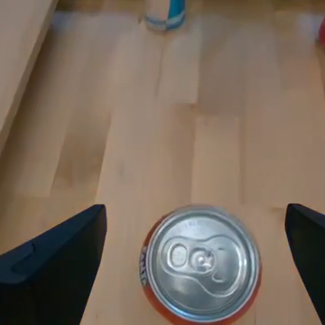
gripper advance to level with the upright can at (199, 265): 18mm.
